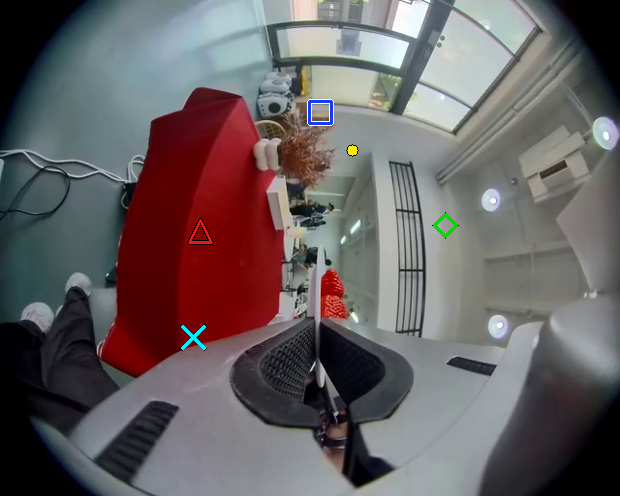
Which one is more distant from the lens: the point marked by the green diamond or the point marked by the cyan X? The point marked by the green diamond.
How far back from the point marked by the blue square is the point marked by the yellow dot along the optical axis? Approx. 1.18 m.
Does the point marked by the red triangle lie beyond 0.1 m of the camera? Yes.
